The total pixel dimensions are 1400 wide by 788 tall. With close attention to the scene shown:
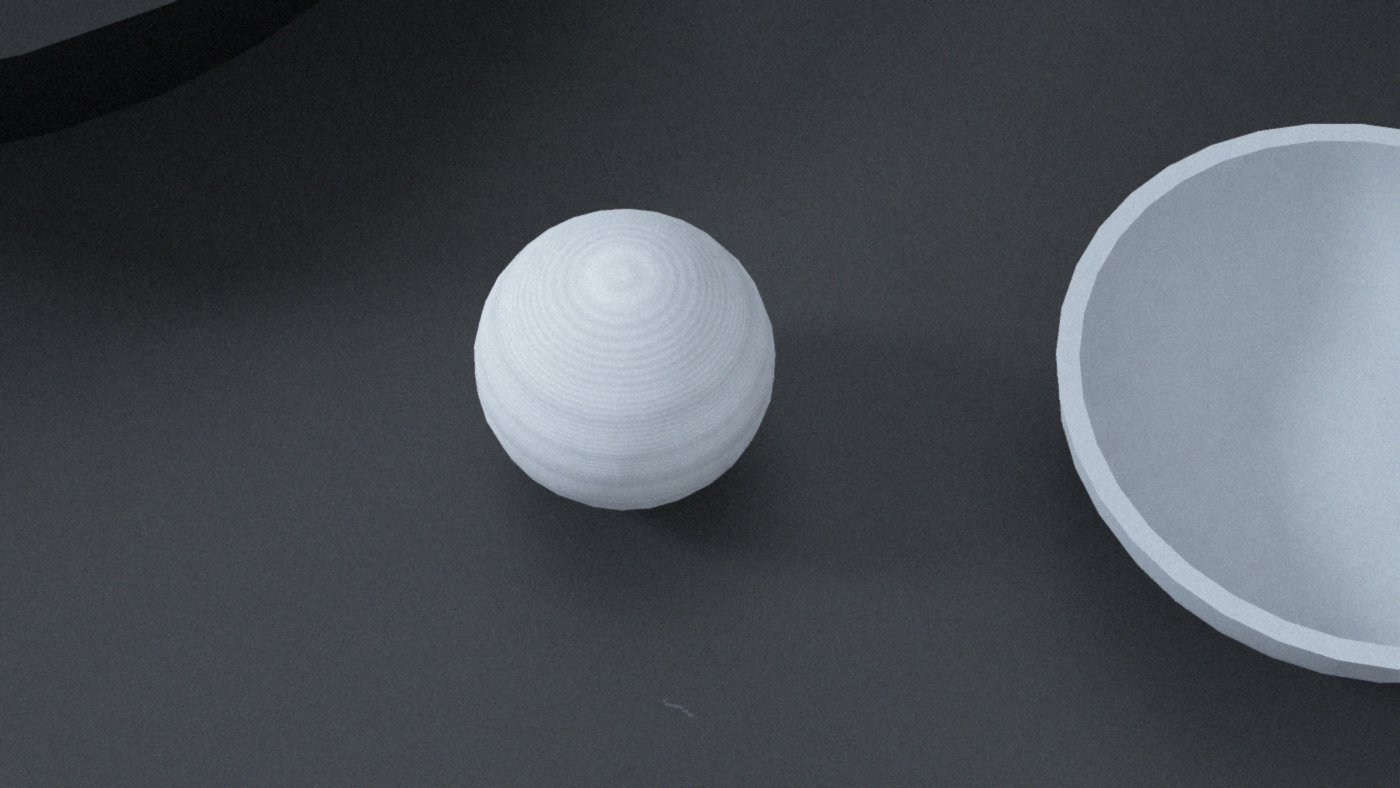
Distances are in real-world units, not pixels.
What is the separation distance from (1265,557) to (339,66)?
158mm

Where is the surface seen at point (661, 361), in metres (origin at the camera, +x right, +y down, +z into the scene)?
(-0.005, -0.004, 0.304)

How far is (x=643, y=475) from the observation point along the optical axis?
0.310 meters

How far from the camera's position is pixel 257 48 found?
0.377m

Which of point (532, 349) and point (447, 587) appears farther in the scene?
point (447, 587)

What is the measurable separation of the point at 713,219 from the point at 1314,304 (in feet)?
0.286

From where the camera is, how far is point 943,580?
32.8 centimetres

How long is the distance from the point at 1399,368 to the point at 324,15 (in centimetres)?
17.1

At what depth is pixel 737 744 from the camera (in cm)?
31.6

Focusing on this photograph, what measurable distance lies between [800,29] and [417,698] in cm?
12.5

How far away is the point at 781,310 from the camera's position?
351mm

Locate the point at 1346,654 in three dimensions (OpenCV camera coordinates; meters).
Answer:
(0.078, 0.032, 0.295)

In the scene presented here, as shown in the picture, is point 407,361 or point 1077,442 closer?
point 1077,442

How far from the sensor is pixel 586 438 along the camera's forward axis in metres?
0.307

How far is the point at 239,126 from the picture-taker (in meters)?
0.369

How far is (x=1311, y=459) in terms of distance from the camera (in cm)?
33.3

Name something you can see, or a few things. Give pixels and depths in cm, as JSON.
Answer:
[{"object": "ball", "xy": [624, 359], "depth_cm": 30.3}]

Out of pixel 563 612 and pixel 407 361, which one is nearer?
pixel 563 612
